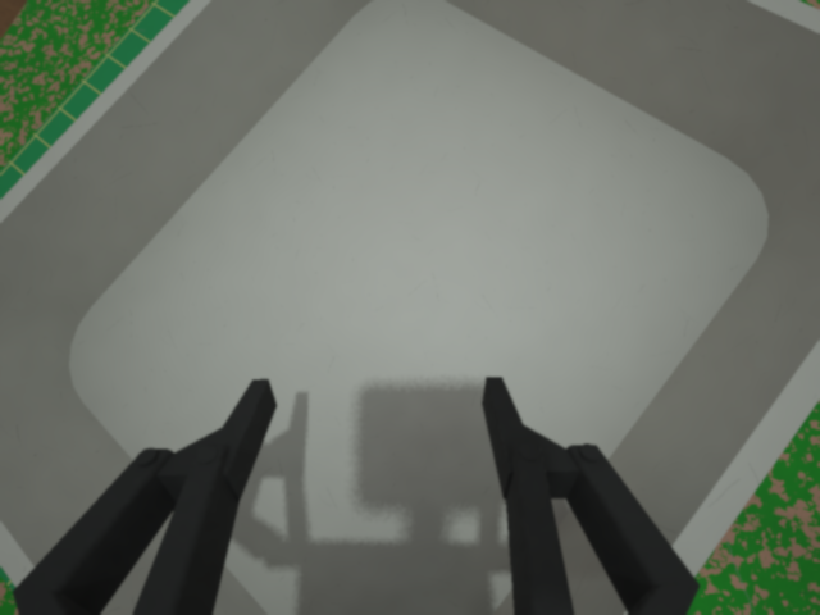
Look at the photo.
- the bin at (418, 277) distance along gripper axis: 64 millimetres.
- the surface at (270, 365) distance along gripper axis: 42 millimetres.
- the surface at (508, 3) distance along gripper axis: 141 millimetres.
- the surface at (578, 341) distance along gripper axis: 37 millimetres.
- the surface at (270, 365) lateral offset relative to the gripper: Left 55 millimetres.
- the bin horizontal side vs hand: Right.
